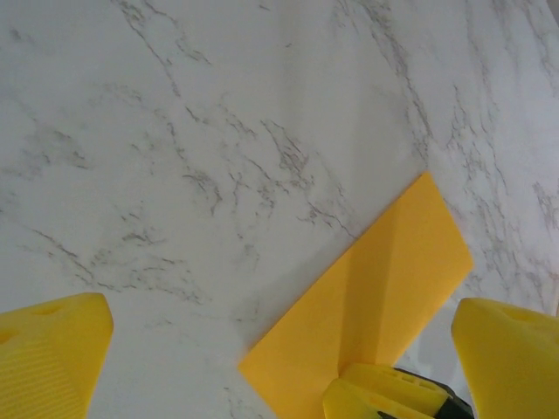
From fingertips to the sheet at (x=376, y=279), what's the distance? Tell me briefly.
Distance from the fingertips to the sheet at (x=376, y=279): 16.3 cm.

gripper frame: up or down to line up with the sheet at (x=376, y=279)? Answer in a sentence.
Go down.

